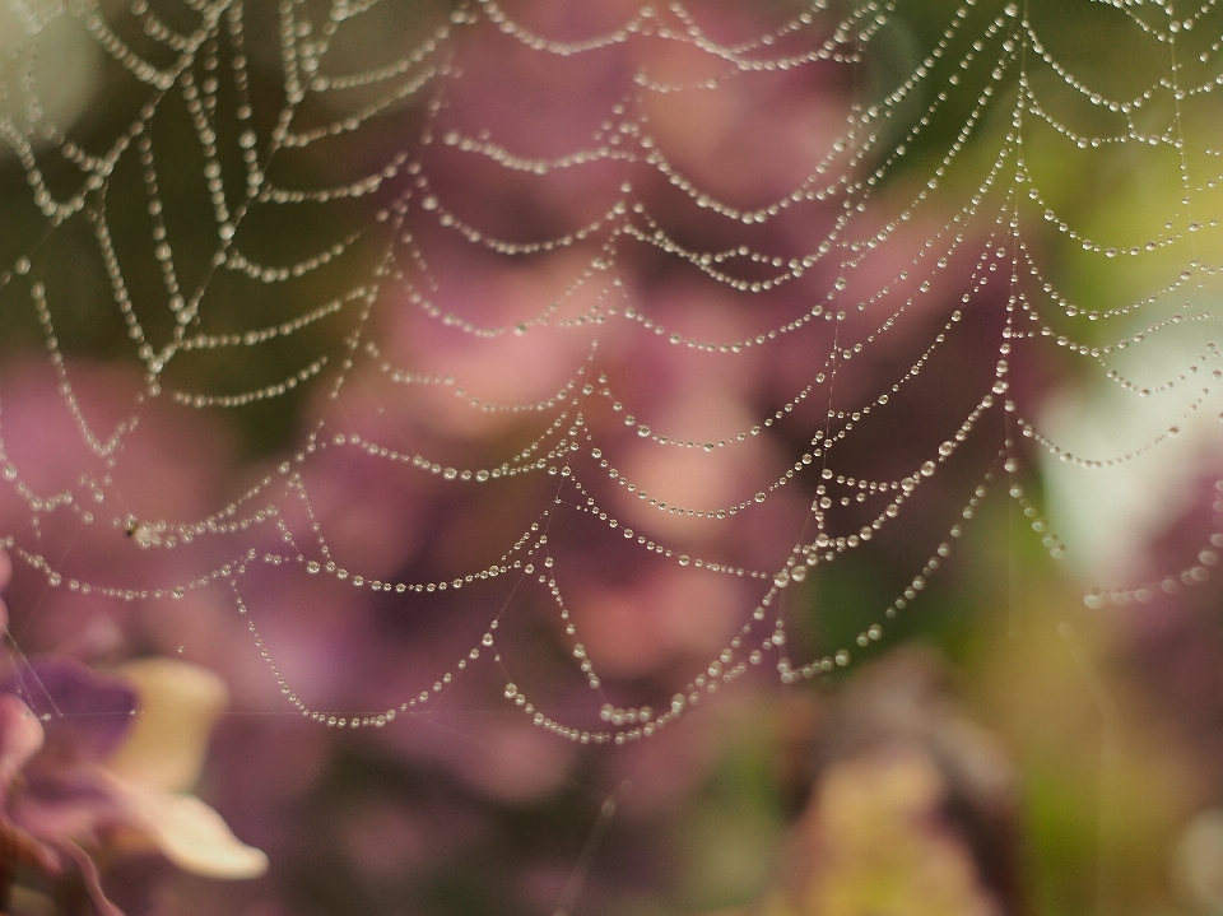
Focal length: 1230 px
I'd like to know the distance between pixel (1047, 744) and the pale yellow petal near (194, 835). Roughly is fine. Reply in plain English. It comes to 0.08 m.
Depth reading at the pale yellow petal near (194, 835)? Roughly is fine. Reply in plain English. That's 0.12 m.
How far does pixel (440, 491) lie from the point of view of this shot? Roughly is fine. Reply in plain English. Around 0.12 m.
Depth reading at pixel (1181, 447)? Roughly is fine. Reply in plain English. 0.12 m or so.
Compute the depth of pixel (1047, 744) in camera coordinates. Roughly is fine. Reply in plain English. Depth: 0.12 m.
